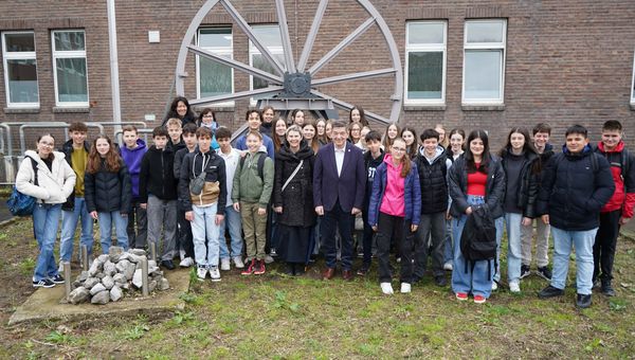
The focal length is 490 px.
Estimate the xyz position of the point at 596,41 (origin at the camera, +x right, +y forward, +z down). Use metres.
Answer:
(5.83, 10.34, -2.89)

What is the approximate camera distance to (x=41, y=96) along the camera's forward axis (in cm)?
1148

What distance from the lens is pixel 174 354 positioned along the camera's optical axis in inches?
141

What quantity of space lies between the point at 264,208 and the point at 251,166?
449 mm

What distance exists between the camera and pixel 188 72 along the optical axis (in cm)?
1110

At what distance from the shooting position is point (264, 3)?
10758mm

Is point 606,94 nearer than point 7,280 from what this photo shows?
No

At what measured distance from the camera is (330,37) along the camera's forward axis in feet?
35.2

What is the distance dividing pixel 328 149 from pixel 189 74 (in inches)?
279

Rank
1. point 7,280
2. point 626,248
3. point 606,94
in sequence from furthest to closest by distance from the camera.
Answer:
point 606,94, point 626,248, point 7,280

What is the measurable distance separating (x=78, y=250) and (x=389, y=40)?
5.23m

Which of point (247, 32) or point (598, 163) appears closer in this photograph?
point (598, 163)

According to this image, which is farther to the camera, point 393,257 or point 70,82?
point 70,82

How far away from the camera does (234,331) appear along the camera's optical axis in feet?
12.9

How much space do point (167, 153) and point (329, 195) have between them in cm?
172

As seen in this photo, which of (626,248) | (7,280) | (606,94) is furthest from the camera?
(606,94)

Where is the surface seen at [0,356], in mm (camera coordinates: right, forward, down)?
(-2302, 3592, 1280)

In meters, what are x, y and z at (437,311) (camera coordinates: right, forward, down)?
(1.06, 4.36, 1.16)

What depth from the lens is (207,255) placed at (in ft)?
16.9

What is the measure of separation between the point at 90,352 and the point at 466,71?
376 inches

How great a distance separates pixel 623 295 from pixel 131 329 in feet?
14.9

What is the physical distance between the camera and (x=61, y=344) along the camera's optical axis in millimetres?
3723

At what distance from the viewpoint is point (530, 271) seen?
5.44 metres
